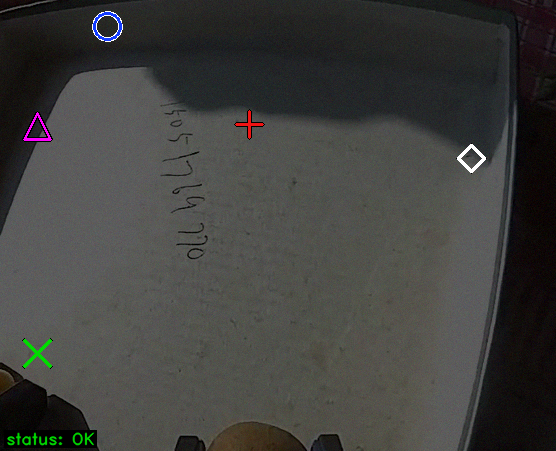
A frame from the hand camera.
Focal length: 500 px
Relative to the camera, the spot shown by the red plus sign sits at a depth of 17 cm.
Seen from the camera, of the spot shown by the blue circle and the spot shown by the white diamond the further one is the spot shown by the blue circle.
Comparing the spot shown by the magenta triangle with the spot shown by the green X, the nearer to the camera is the spot shown by the green X.
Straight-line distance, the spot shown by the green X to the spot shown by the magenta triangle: 10 cm.
